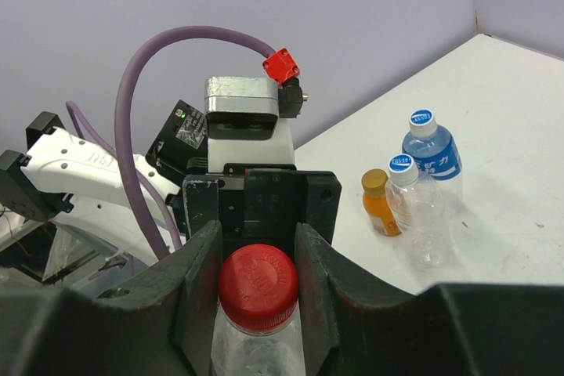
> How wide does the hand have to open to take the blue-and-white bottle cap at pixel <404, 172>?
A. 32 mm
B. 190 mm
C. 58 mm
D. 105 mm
A
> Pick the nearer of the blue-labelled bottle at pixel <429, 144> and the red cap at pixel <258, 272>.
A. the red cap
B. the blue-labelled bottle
A
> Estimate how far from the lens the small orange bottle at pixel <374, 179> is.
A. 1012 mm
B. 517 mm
B
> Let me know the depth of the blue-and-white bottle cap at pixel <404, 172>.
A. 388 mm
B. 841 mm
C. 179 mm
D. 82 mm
A
